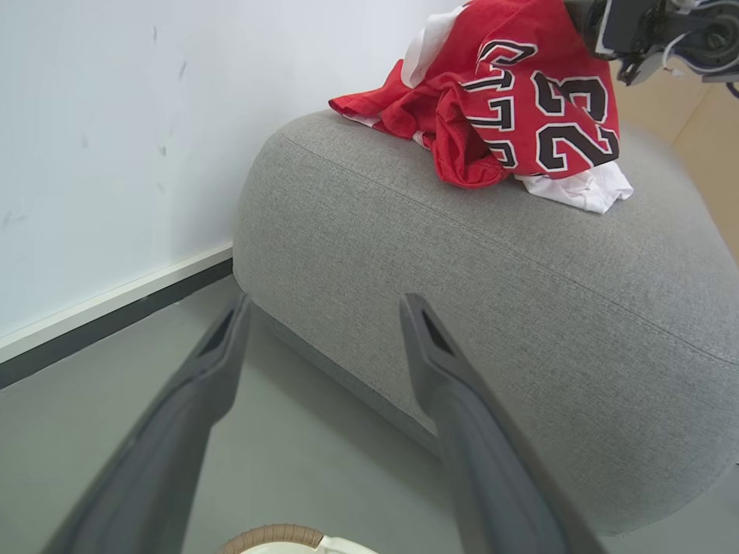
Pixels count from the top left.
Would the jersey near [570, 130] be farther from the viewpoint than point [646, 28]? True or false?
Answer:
True.
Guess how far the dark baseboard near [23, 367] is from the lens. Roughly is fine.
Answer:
~38 cm.
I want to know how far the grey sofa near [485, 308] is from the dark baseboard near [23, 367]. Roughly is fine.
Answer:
~53 cm.
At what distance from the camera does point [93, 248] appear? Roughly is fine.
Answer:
~41 cm.
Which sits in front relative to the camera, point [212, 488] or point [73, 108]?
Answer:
Point [73, 108].
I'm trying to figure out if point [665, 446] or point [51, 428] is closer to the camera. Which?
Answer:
Point [665, 446].
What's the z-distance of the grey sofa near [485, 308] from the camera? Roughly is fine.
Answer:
~34 cm.
